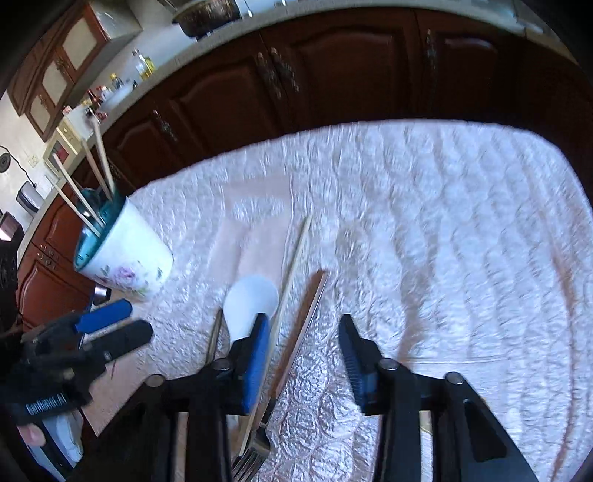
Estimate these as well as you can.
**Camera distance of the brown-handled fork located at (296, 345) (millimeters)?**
177

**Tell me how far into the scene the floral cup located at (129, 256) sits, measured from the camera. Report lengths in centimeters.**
21.3

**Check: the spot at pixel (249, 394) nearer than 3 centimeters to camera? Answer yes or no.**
No.

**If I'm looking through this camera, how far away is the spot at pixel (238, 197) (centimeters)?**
27.5

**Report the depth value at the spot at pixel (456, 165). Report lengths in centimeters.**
18.1

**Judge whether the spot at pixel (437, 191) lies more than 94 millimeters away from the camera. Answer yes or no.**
Yes.

